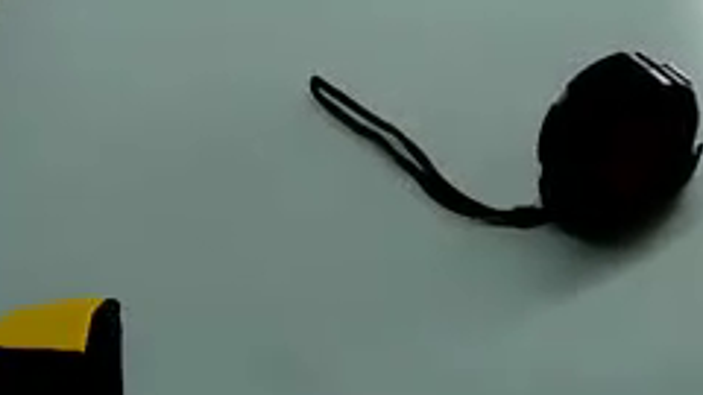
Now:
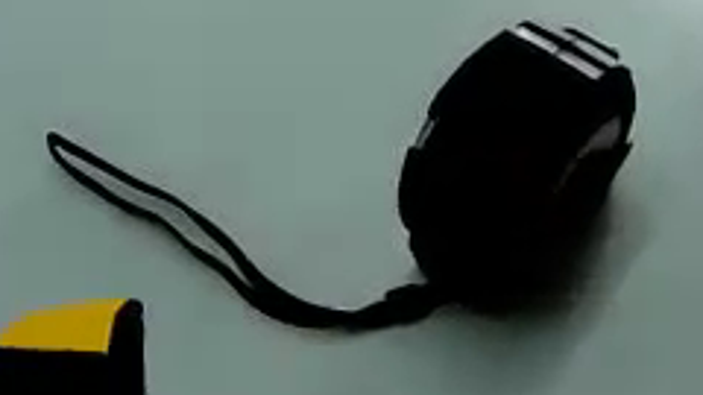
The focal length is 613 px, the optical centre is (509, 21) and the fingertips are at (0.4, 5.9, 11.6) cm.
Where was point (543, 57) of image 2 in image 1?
[640, 70]
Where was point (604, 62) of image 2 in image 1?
[677, 81]
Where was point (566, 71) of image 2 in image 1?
[652, 79]
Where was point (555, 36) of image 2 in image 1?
[652, 62]
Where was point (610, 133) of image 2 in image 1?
[682, 130]
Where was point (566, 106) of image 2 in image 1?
[651, 102]
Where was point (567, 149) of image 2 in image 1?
[653, 126]
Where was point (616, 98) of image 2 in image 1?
[683, 104]
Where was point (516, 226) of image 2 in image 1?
[612, 170]
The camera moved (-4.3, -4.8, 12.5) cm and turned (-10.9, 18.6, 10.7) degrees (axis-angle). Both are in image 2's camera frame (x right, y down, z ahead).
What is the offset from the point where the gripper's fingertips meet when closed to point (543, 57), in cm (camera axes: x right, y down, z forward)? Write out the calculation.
Match in image 1: (640, 70)
Lens distortion: small
With the camera's turn undone = (640, 70) rotated by (10.9, -18.6, -10.7) degrees = (435, -54)
Parallax in y = -54 - 57 = -111 px
Pixels from centre = -54 - 21 = -75 px
Depth = (focal length * move down - pixels from centre * move ahead) / parallax = (613 * (-4.8) - (-75) * 12.5) / (-111) = (-2942.4 - (-937.5)) / (-111) = -2004.9 / (-111) = 18.1 cm
Right of the camera = (x - centre x) * depth / focal length = (543 - 509) * 18.1 / 613 = 1.0 cm
Down from the camera = (y - centre y) * depth / focal length = (57 - 21) * 18.1 / 613 = 1.1 cm
Offset = (right, down, depth) - fingertips = (1.0, 1.1, 18.1) - (0.4, 5.9, 11.6) = (0.6, -4.8, 6.5) cm
Between the fingers? no
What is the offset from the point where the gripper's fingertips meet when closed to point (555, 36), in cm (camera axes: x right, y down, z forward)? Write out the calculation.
Match in image 1: (652, 62)
Lens distortion: too large to triangulate
Depth by eye ~ 19.4 cm
Right of the camera = (x - centre x) * depth / focal length = (555 - 509) * 19.4 / 613 = 1.5 cm
Down from the camera = (y - centre y) * depth / focal length = (36 - 21) * 19.4 / 613 = 0.5 cm
Offset = (right, down, depth) - fingertips = (1.5, 0.5, 19.4) - (0.4, 5.9, 11.6) = (1.1, -5.4, 7.8) cm
Between the fingers? no
